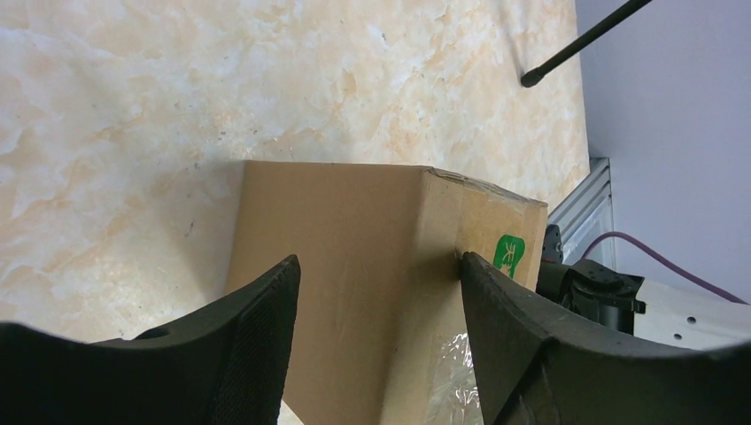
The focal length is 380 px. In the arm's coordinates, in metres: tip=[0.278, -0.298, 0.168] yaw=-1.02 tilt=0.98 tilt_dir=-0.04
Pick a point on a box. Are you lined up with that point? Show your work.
Box: pixel (379, 223)
Spot straight below the gripper: (381, 262)
Error right in the picture ≈ -0.003 m
Error up in the picture ≈ 0.016 m
Picture right, in the arm's axes = (cos(yaw), sin(yaw)) = (cos(-1.02), sin(-1.02)) = (0.523, -0.852)
Picture up, in the arm's axes = (-sin(yaw), cos(yaw)) = (0.852, 0.523)
Move = error right · picture right + error up · picture up = -0.003 · (0.523, -0.852) + 0.016 · (0.852, 0.523) = (0.012, 0.011) m
New position = tip + move = (0.278, -0.298) + (0.012, 0.011) = (0.290, -0.287) m
Distance to move = √(0.012² + 0.011²) = 0.016 m
Lined up (within 0.02 m)? 0.016 < 0.02, so yes
